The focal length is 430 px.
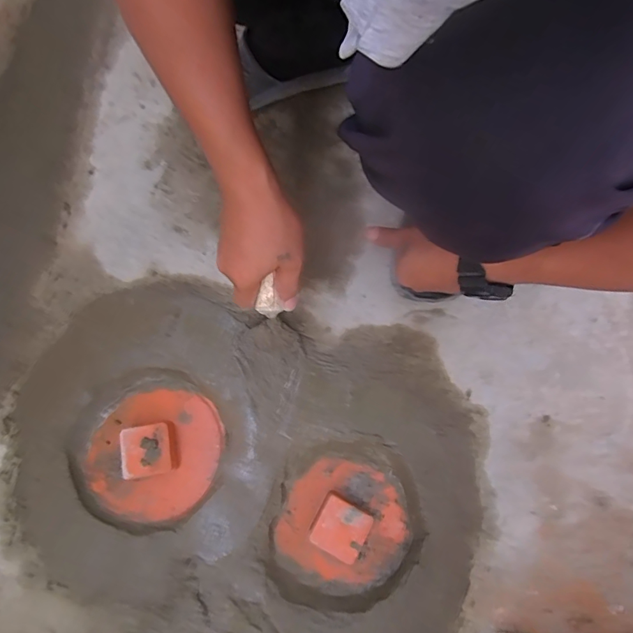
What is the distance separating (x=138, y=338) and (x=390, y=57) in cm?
45.9

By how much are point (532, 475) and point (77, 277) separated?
1.988 feet

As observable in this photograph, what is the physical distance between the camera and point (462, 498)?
497 mm

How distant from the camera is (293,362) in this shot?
1.713 feet

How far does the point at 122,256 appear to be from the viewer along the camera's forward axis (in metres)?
0.563

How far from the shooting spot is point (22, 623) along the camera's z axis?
0.458 m

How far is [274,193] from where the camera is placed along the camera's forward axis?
0.382 metres

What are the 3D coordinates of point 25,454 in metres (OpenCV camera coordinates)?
(-0.343, 0.162, 0.499)

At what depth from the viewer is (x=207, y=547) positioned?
18.88 inches

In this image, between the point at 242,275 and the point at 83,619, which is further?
the point at 83,619

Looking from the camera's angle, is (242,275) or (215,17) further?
(242,275)

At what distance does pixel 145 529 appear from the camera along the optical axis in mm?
488

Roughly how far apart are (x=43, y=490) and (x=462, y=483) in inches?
19.06

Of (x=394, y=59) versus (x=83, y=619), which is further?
(x=83, y=619)

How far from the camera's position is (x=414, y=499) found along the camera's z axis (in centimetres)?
50.2

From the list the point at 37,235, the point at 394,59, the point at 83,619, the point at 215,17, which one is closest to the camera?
the point at 394,59

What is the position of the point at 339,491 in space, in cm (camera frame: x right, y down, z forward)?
(2.7, 21.0, 51.7)

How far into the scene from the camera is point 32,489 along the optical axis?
0.490m

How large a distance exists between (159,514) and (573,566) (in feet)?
1.554

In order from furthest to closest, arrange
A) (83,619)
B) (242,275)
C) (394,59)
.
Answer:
(83,619) > (242,275) > (394,59)

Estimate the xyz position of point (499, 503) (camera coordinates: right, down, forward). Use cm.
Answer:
(20.9, 21.4, 49.8)

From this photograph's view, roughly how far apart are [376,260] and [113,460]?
410 millimetres

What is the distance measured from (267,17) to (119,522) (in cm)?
61.5
